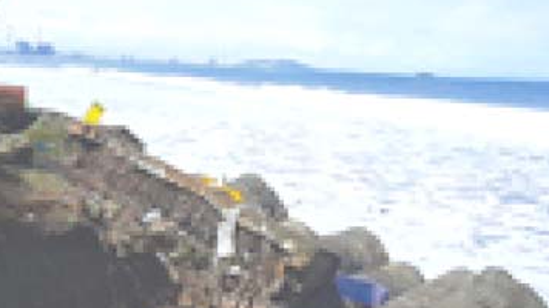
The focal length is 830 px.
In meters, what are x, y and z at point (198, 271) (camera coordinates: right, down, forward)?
(-0.79, 1.22, 8.50)

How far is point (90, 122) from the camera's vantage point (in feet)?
37.4

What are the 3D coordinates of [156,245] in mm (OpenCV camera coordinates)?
(-1223, 952, 8562)

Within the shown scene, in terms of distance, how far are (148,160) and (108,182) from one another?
1.78ft

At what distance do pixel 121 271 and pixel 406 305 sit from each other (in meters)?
3.62

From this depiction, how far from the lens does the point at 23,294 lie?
7.48 meters

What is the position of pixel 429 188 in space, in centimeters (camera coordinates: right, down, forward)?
(433, 98, 2323)

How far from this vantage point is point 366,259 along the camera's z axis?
12.4 m

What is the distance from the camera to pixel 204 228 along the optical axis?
903 centimetres

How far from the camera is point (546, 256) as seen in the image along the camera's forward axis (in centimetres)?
1600

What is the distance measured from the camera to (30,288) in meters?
7.57

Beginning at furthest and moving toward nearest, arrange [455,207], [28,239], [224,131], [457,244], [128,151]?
[224,131] > [455,207] > [457,244] > [128,151] > [28,239]

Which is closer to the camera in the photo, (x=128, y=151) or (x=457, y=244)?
(x=128, y=151)

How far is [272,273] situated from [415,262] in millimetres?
7120

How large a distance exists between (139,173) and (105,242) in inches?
66.4

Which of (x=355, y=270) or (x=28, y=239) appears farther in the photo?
(x=355, y=270)

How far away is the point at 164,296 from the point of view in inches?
325

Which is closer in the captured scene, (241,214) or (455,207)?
(241,214)

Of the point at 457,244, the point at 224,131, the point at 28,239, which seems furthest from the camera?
the point at 224,131

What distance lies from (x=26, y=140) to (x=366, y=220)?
32.4 feet

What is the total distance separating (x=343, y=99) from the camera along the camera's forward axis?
69.8 meters

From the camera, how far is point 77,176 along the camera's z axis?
9752 mm

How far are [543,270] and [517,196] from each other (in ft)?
27.0
